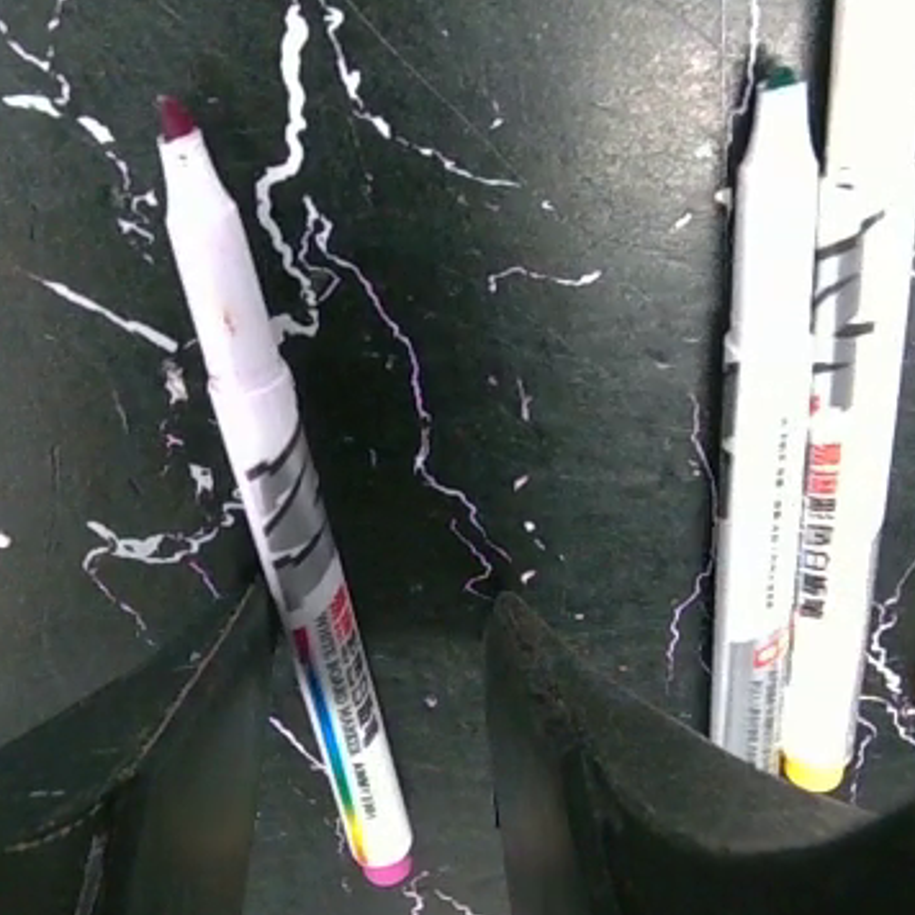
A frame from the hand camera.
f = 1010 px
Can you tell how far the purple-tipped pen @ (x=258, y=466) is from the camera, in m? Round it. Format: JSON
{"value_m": 0.13}
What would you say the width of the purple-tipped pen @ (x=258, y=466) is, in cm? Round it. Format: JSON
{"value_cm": 1}
